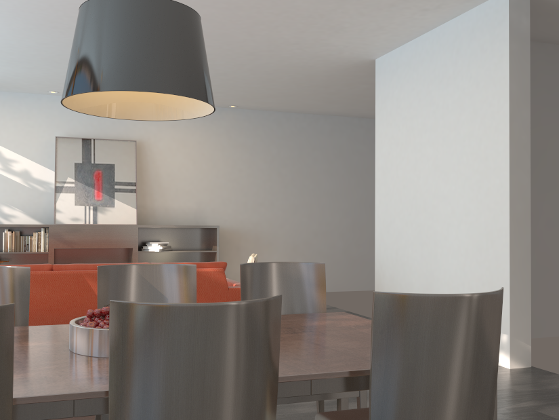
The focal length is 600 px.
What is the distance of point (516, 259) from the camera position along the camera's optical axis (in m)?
5.02

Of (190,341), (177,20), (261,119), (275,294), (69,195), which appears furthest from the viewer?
(261,119)

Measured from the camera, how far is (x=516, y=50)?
5.07 m

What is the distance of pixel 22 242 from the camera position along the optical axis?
8.48 meters

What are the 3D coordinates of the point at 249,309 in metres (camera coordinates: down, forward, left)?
(0.26, 1.55, 0.08)

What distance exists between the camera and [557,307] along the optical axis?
6.49 meters

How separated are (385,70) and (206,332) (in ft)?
19.5

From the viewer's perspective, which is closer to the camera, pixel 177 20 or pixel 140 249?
pixel 177 20

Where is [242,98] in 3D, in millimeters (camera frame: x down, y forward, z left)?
(-1736, 9385, 583)

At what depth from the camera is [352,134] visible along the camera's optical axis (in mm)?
10938

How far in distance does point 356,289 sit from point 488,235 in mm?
5788

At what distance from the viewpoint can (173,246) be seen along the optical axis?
31.5 ft

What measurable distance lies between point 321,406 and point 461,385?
5.07 feet

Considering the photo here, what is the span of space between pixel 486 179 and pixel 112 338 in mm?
4402

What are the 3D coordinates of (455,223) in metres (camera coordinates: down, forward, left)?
(0.13, 5.68, -1.66)

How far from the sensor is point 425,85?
6.18m

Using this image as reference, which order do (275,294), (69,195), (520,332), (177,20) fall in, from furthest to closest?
1. (69,195)
2. (520,332)
3. (275,294)
4. (177,20)

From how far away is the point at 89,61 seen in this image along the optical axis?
6.65 ft

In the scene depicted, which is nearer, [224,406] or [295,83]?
[224,406]

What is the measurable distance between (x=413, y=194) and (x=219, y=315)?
5.12 m

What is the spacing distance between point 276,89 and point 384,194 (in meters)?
2.70

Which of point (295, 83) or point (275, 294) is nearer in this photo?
point (275, 294)

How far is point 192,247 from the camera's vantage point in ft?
31.9
